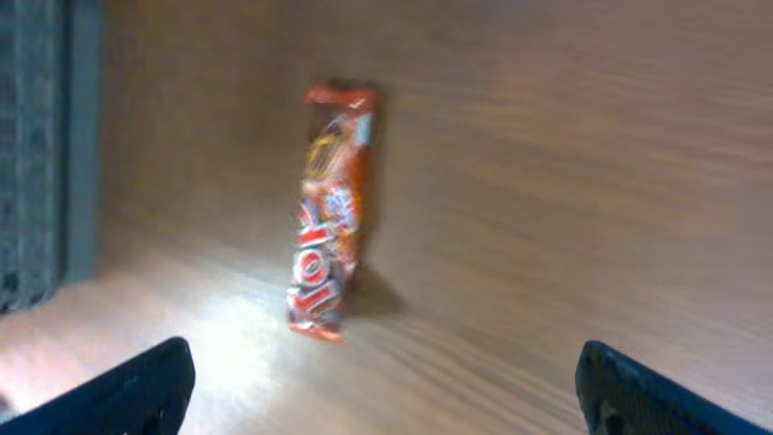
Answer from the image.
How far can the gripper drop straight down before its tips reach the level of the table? The tips are 15.2 centimeters up.
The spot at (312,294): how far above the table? It's 2.9 centimeters up.
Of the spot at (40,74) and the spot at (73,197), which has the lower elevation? The spot at (73,197) is lower.
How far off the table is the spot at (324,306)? Its height is 2.9 centimeters.
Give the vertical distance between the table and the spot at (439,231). Its height is 0.0 centimeters.
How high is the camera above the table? The camera is at 23.2 centimeters.
